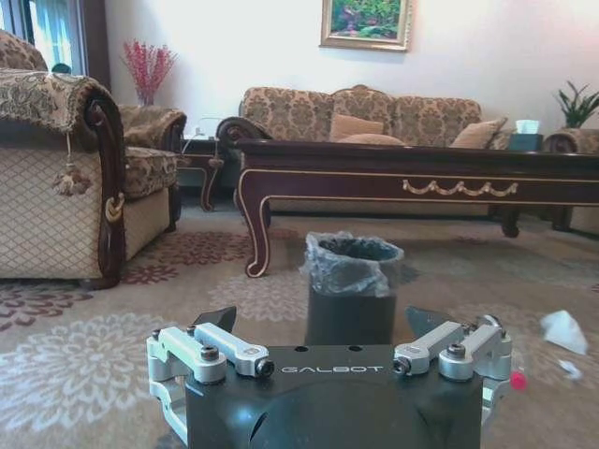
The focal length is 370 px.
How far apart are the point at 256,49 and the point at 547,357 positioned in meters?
3.17

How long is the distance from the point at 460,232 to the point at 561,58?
8.014ft

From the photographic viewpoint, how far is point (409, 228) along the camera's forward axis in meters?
2.38

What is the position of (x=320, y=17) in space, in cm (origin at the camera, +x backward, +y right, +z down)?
(-321.5, 17.0, -186.2)

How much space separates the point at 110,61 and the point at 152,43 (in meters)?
0.39

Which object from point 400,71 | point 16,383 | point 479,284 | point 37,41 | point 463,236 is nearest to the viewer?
point 16,383

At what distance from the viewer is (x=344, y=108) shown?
3.12 m

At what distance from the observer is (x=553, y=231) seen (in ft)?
8.14

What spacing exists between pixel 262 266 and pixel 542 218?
8.359ft

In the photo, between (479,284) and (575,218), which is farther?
(575,218)

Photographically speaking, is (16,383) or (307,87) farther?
(307,87)

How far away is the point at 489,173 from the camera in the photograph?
140.9cm

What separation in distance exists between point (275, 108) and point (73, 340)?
2.50 m

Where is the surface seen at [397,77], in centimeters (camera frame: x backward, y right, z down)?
(-337.8, 88.4, -140.2)

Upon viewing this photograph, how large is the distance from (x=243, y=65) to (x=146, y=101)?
0.89 m

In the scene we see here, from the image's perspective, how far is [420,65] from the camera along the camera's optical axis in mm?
3371

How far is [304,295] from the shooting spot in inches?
50.15

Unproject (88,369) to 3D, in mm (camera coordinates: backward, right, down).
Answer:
(-817, -475, 312)

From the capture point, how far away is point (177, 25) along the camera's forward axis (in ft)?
10.33

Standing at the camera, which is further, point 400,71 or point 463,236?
point 400,71

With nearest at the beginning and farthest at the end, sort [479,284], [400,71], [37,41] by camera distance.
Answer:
[479,284] → [37,41] → [400,71]

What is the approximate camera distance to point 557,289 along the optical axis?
55.60 inches

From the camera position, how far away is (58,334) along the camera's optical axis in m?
0.95
